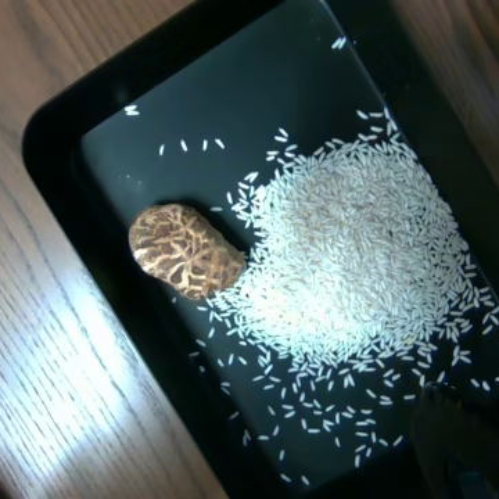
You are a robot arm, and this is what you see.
Query: L/R offset to the shallow black tray seen at (101, 173) from the tips? Answer in inches.
Result: Maybe 2.2 inches left.
Query: With 20 inches more along my pointing direction, would I still be short of the shallow black tray seen at (101, 173)? (yes/no)
Result: No
